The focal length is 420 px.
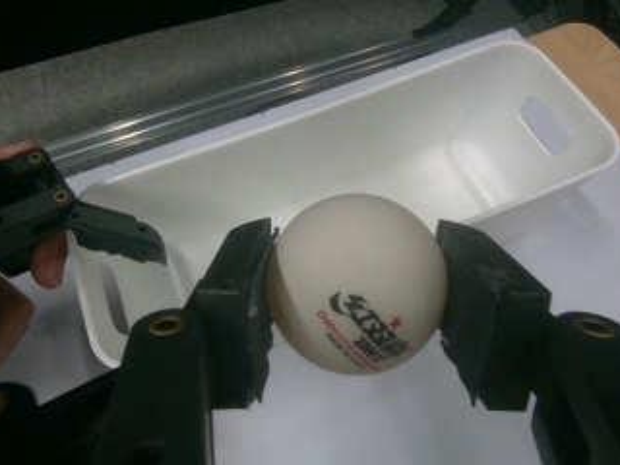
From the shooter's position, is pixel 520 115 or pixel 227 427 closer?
pixel 227 427

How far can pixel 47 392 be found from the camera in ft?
0.87

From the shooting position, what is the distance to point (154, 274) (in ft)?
0.89

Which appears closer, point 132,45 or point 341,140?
point 341,140

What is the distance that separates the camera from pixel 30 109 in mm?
1245

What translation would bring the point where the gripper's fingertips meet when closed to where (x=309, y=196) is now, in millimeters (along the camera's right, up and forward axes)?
(-10, 33, 196)

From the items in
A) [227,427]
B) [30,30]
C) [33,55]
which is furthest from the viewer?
[33,55]

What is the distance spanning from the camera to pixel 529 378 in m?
0.07

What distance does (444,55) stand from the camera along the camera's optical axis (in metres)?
0.38

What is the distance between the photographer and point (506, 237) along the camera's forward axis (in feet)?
0.90

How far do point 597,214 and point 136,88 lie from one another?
1.28 meters

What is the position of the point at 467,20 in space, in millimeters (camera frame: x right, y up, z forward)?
(493, 663, 1305)

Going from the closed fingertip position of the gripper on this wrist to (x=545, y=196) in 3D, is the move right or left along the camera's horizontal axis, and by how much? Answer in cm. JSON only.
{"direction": "right", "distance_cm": 11.0}

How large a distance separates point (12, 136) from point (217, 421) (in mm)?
1309

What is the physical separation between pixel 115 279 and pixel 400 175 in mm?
209

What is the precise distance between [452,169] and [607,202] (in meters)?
0.12

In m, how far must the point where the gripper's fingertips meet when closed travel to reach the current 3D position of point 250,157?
0.14

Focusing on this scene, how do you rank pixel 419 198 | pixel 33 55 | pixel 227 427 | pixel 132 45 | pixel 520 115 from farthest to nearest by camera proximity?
pixel 132 45 > pixel 33 55 > pixel 419 198 > pixel 520 115 > pixel 227 427

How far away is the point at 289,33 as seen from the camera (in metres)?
1.34

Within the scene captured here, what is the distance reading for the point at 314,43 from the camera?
52.05 inches

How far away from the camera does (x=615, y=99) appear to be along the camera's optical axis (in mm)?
375

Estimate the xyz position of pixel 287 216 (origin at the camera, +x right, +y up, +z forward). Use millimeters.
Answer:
(-16, 12, 306)

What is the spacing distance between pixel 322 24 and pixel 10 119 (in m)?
0.99

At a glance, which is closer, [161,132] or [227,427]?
[227,427]

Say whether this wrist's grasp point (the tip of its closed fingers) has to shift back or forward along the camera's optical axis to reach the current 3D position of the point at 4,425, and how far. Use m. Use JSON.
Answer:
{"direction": "back", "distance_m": 0.059}

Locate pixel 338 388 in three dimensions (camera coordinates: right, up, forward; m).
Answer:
(0.017, -0.096, 0.259)

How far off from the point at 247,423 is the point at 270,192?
0.14 metres
